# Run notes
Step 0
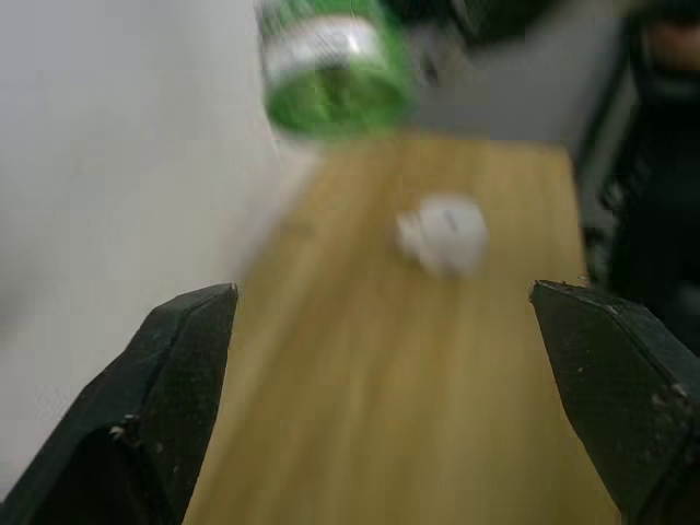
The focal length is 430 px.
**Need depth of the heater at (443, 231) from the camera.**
~14.6 inches

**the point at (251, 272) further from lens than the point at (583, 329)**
Yes

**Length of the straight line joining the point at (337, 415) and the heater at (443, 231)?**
~7.0 inches

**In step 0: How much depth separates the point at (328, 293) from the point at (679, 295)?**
~17.3 inches

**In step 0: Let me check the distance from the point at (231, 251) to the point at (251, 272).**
~1.0 inches

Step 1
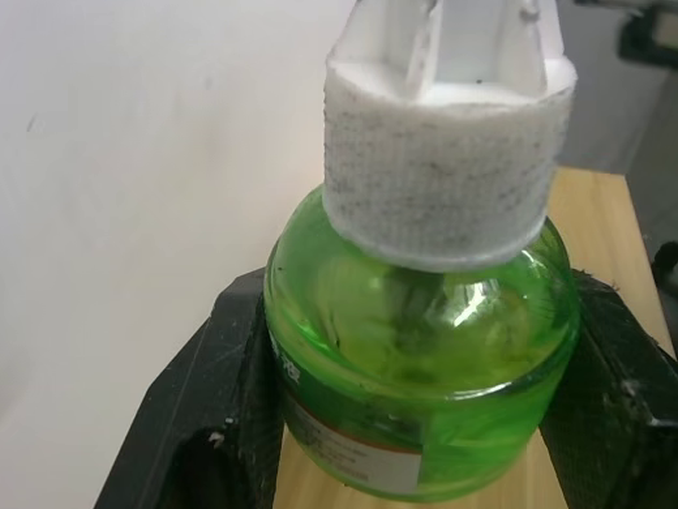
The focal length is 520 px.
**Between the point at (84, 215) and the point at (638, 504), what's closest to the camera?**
The point at (638, 504)

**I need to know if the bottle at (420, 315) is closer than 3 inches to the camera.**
Yes

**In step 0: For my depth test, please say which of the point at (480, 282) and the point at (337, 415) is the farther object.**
The point at (480, 282)

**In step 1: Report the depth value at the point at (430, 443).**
~2.5 inches

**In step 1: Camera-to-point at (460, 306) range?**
~2.4 inches

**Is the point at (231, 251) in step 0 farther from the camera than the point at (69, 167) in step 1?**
Yes

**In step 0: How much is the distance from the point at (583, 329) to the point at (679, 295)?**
~36.2 inches

